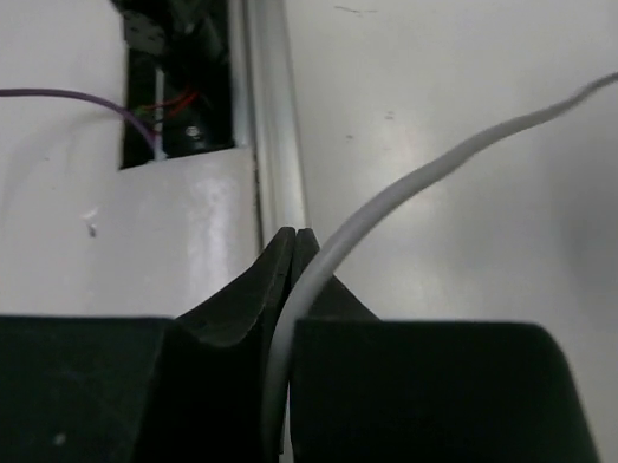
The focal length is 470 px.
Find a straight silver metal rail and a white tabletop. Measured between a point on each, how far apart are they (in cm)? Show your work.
Straight silver metal rail: pixel (261, 76), depth ≈ 45.4 cm
White tabletop: pixel (457, 5), depth ≈ 44.5 cm
Difference across the image ≈ 20.1 cm
Depth difference = 45.4 - 44.5 = 0.9 cm
Total distance = √(difference across the image² + depth difference²) = √(20.1² + 0.9²) = 20.1 cm
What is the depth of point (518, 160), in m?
0.381
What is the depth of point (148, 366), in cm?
3.2
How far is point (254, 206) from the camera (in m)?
0.396
